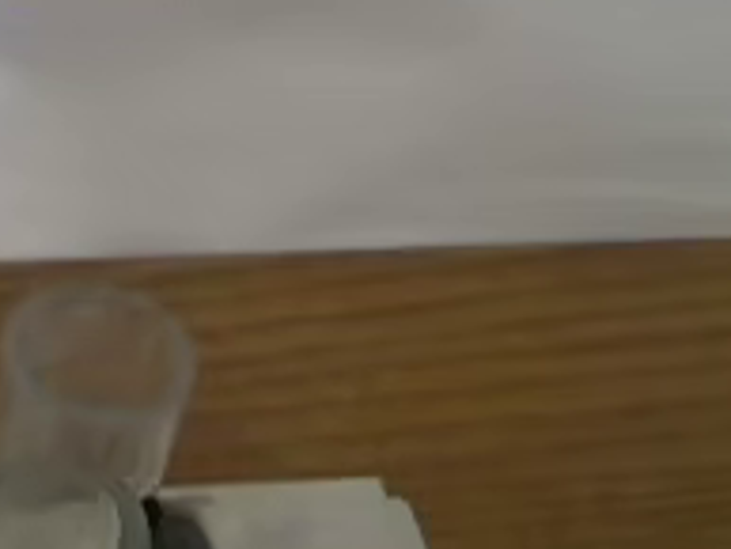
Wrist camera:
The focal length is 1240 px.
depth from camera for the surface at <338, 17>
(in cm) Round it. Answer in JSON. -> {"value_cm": 29}
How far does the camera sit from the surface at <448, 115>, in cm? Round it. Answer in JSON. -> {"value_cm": 32}
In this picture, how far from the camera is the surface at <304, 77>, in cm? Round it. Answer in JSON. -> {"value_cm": 30}
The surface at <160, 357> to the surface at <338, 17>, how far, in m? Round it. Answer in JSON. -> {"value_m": 0.09}
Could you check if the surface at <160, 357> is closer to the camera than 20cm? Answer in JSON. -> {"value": false}
